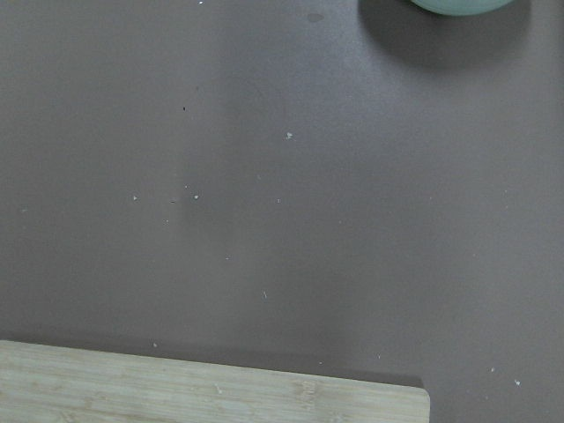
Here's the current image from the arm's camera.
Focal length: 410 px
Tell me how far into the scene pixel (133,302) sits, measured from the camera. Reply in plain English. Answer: The range from the camera to pixel (133,302) is 12.8 inches.
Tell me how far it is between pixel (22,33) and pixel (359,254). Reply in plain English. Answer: Going straight from pixel (22,33) to pixel (359,254) covers 13.8 inches.
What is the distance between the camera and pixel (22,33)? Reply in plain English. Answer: Pixel (22,33) lies at roughly 14.1 inches from the camera.
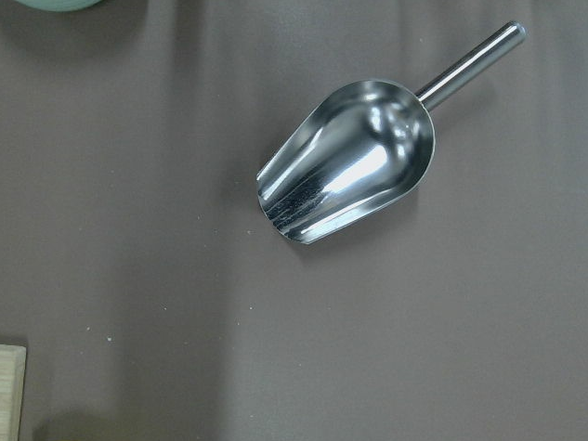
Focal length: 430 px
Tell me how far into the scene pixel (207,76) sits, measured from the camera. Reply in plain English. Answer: The range from the camera to pixel (207,76) is 14.7 inches.
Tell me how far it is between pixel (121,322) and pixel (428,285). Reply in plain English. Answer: Going straight from pixel (121,322) to pixel (428,285) covers 10.2 inches.
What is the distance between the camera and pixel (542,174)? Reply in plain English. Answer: Pixel (542,174) lies at roughly 14.6 inches from the camera.
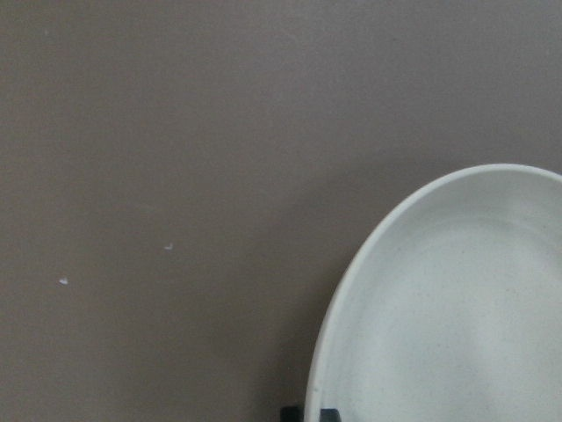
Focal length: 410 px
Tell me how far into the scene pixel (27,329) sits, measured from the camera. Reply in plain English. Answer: The range from the camera to pixel (27,329) is 5.7 inches.
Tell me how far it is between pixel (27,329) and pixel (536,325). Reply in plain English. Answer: Going straight from pixel (27,329) to pixel (536,325) covers 8.7 inches.
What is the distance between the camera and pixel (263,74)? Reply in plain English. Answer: Pixel (263,74) lies at roughly 7.2 inches from the camera.
